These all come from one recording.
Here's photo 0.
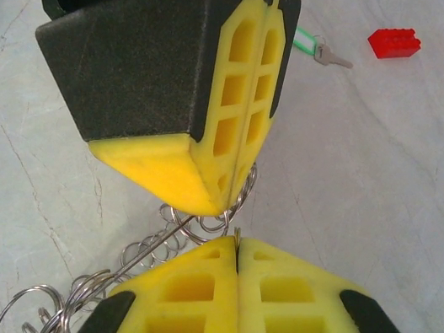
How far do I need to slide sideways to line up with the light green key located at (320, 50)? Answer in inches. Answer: right 3.9
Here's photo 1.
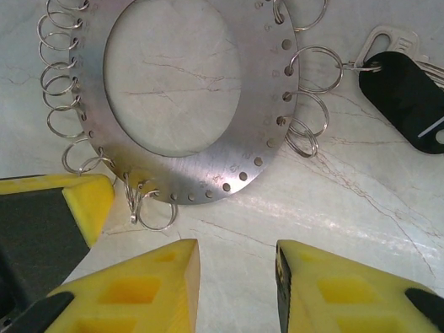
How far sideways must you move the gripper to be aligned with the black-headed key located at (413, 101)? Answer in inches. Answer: right 2.8
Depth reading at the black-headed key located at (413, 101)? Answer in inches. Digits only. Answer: 5.2
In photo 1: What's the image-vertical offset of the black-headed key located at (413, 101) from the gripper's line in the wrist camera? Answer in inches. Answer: up 1.0
